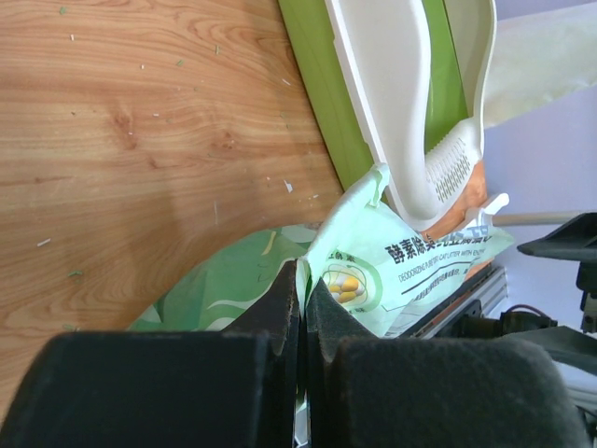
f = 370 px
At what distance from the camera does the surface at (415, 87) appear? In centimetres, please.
32.5
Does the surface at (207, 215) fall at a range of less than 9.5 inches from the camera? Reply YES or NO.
NO
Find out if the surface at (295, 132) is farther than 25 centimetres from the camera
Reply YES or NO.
YES
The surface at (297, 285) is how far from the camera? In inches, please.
4.5
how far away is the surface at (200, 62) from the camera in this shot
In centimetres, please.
31.6
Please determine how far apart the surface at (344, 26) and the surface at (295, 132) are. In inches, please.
4.5
